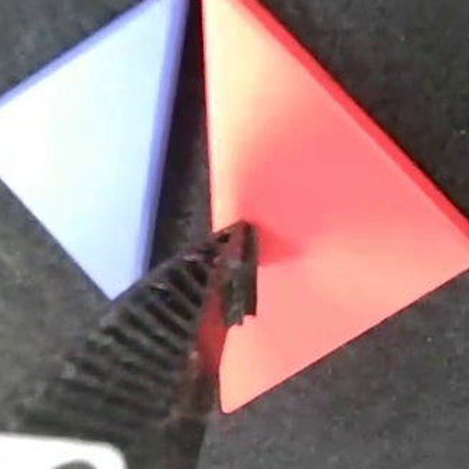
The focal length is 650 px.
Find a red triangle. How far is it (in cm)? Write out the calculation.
Location: (361, 235)
Edge pixels: (210, 187), (425, 177)
Span in pixels = sqrt((425 - 210)**2 + (187 - 177)**2) = 215 px
Real span ~ 3.8 cm
Depth = focal length * real span / span in pixels = 650 * 3.8 / 215 = 11.5 cm
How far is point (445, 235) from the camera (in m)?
0.12
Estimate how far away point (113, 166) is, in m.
0.11
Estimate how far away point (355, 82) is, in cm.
10.9
